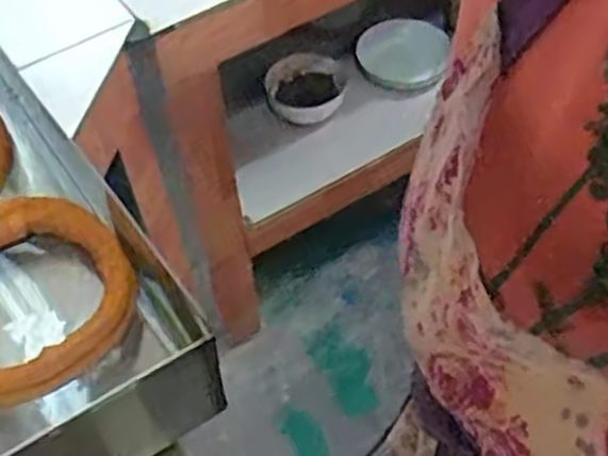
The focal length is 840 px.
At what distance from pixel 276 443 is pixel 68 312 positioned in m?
0.889

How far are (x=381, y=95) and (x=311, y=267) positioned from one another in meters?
0.411

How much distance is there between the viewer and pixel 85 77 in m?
1.032

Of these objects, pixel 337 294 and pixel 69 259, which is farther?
pixel 337 294

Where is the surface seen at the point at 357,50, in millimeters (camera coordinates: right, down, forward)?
(100, -334, 1588)

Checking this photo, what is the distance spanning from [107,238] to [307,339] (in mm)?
1009

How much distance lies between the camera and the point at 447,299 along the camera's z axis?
10.50 inches

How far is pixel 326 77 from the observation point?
5.096 ft

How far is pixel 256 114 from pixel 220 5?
18.00 inches

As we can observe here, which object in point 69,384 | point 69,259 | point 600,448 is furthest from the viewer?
point 69,259

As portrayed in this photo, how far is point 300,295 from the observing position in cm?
169.4

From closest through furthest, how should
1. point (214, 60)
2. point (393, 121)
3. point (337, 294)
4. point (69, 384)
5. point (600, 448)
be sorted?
point (600, 448) → point (69, 384) → point (214, 60) → point (393, 121) → point (337, 294)

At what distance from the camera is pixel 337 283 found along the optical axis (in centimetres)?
170.4

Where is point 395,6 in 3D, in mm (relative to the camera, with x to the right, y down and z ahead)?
(175, -422, 1610)

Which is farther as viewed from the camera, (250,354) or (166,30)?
(250,354)

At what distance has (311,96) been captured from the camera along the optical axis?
4.999ft

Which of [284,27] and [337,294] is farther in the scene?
[337,294]

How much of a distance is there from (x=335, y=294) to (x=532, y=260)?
1.411 meters

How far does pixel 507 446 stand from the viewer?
0.965ft

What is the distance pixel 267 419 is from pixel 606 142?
1328 millimetres

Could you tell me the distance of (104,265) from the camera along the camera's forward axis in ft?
2.074

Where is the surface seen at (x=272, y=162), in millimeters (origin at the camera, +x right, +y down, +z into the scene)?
(-56, -115, 1470)

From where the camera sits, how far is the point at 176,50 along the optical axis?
1.053 meters
